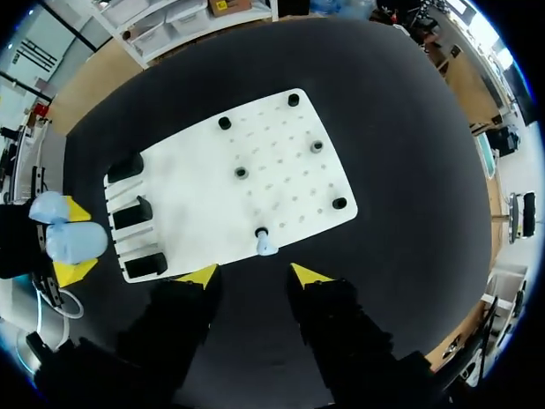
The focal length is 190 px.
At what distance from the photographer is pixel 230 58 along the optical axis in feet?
0.66

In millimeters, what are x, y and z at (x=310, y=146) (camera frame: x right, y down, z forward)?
(40, -59, 183)

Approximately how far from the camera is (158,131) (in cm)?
19.7

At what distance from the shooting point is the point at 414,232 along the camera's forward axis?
0.596 ft

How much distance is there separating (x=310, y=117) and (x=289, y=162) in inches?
2.31

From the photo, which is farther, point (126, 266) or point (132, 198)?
point (132, 198)

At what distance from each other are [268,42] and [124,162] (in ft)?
0.85

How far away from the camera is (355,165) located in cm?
18.8

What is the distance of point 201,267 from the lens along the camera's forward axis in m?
0.18

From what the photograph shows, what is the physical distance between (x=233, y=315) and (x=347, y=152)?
0.729 feet

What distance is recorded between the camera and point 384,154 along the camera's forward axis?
188 millimetres

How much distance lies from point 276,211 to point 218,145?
0.09m

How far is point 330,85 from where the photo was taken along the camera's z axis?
195 mm

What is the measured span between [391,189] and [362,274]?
0.336 ft

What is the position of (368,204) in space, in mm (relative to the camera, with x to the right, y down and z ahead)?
(104, 1, 185)

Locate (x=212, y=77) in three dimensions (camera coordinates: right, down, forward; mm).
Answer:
(-79, -173, 200)

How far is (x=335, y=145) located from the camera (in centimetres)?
19.0

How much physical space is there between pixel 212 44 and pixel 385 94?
0.28 m

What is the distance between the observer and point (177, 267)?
7.01 inches

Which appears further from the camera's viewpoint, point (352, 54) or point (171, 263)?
point (352, 54)
